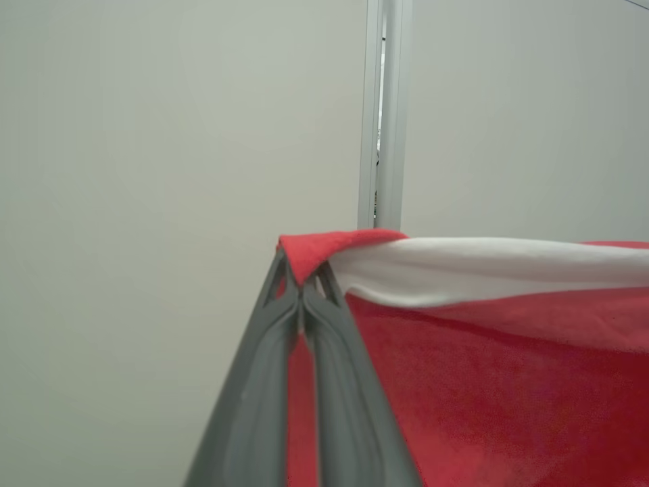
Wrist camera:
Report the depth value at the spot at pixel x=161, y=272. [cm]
41.3 centimeters
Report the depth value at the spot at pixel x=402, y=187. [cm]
49.9 centimeters
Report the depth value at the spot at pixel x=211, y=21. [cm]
39.0 centimeters
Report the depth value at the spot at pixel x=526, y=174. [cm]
55.8 centimeters
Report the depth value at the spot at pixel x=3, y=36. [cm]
32.9 centimeters
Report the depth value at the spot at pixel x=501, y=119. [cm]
52.7 centimeters
